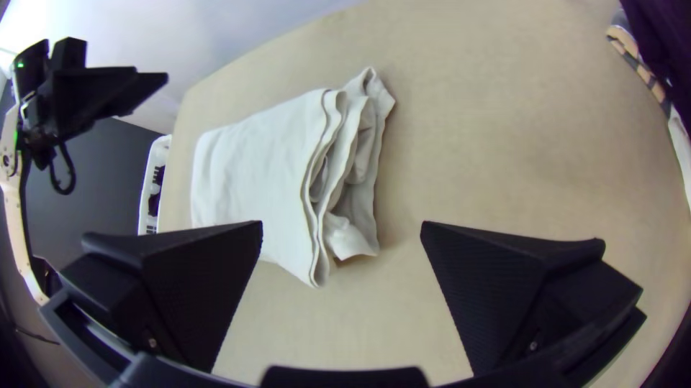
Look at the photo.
Is the spot at x=478, y=286 or is the shirt near x=324, y=172 the farther one from the camera? the shirt near x=324, y=172
Tell me how far into the scene the spot at x=165, y=18 sits, measured from the camera. Measure in cm. 38.3 centimeters
The shirt near x=324, y=172 and the spot at x=393, y=316: distance? Measure in cm. 13.6 centimeters
How far is the spot at x=299, y=11 from me, looking through this camera? Measure in cm. 40.4 centimeters
Distance from camera: which is greater, the spot at x=258, y=42 or the spot at x=393, y=316? the spot at x=258, y=42
Can you tell how far the spot at x=423, y=309 is from the camera? Measure in cm. 16.5 centimeters
How far back from the lens is the spot at x=366, y=357? Measure in cm. 17.7 centimeters
